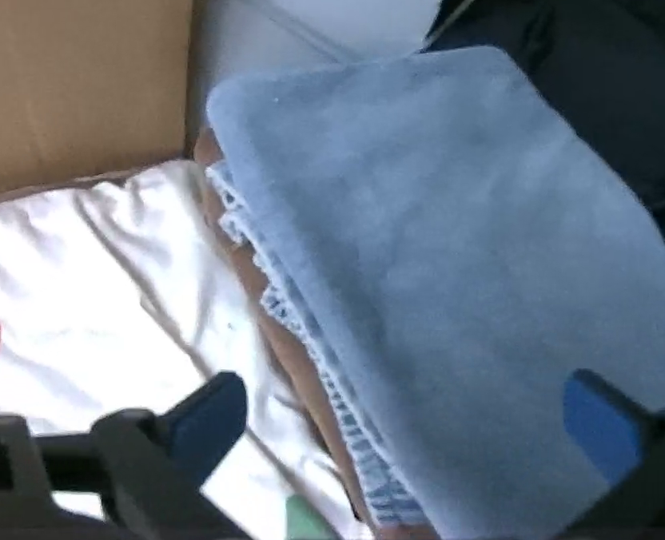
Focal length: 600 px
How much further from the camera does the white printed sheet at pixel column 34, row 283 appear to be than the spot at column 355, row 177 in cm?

7.7

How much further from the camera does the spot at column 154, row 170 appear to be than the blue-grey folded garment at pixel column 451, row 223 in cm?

15.2

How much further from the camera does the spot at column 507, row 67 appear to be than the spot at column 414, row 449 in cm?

16.2

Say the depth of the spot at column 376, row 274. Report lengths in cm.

26.1

